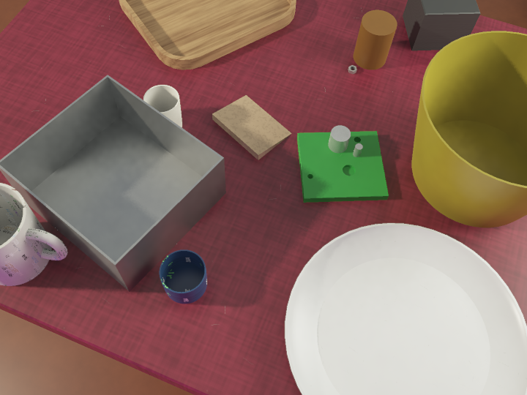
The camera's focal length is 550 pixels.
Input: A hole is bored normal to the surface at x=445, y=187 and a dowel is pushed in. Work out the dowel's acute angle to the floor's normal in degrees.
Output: 79 deg
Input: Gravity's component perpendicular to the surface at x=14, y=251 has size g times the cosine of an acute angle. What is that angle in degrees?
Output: 89 deg
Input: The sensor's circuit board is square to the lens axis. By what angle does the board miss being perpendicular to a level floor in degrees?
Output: 61 deg
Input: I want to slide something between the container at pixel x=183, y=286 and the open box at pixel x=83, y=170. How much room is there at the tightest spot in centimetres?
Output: 1.5 cm
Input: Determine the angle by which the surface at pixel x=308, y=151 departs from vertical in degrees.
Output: 90 deg
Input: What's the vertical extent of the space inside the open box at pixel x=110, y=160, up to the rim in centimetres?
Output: 7.0 cm
